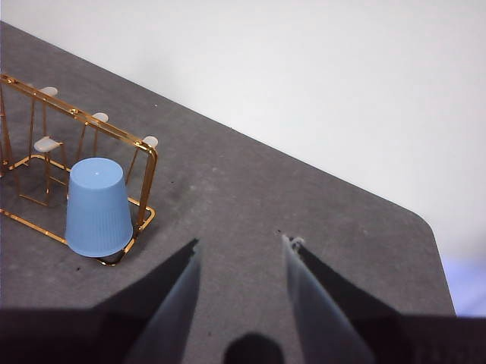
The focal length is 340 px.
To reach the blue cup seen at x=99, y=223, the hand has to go left.
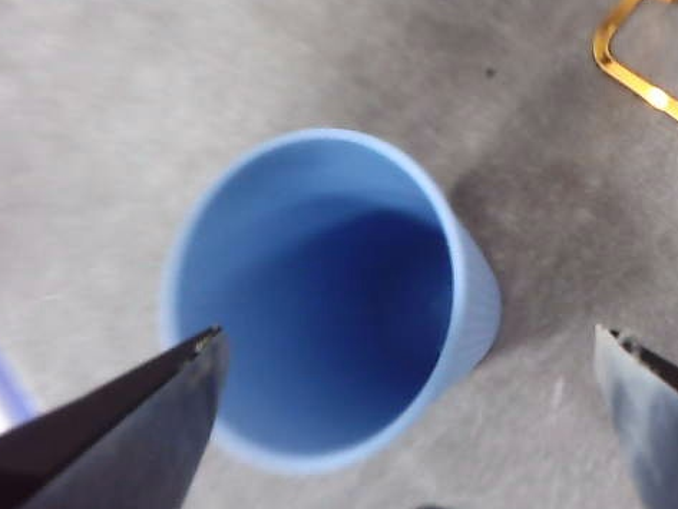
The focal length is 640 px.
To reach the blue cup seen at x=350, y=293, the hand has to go left.
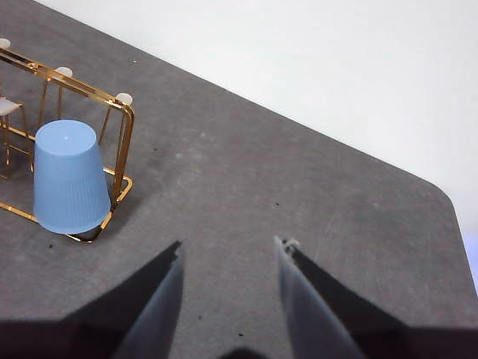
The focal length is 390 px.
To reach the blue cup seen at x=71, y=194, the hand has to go left.
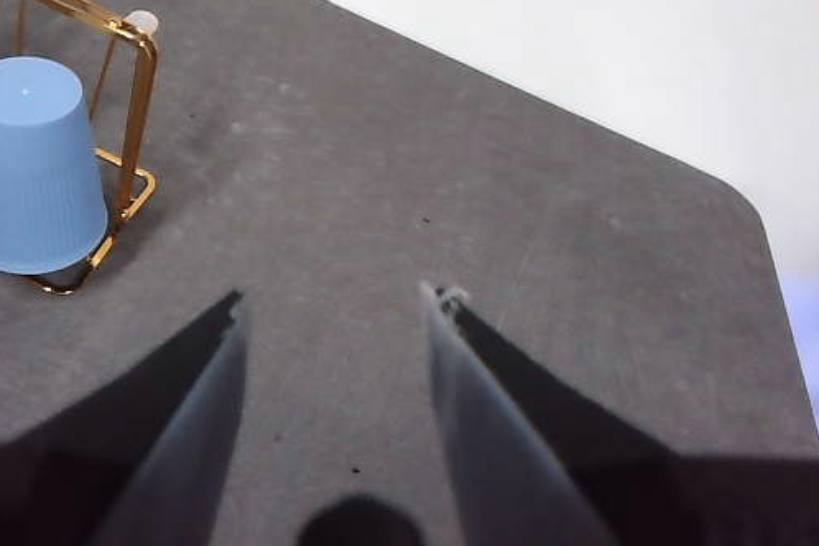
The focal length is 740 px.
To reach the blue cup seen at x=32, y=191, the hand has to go left.
